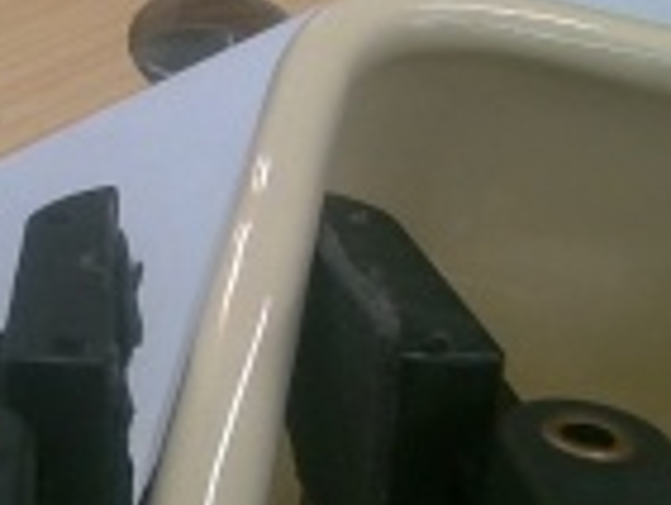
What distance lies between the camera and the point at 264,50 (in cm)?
25.4

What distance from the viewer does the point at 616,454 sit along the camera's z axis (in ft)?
0.252

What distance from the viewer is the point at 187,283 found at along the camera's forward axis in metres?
0.208

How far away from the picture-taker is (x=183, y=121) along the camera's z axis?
234 millimetres

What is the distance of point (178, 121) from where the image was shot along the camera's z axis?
0.234 metres

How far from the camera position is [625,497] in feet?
0.238
